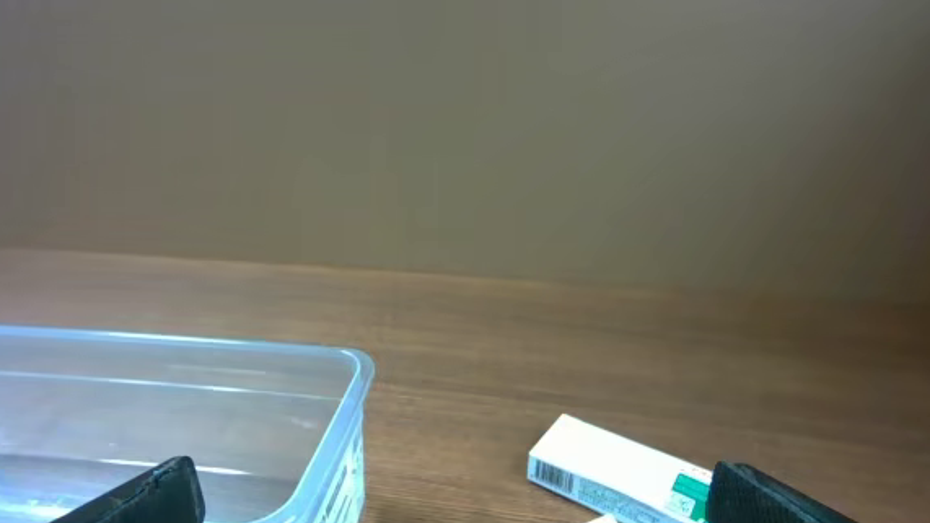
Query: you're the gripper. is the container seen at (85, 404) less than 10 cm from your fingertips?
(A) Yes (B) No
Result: B
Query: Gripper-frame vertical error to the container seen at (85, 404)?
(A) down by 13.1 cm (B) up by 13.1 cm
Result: A
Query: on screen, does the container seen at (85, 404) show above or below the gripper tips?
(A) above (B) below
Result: A
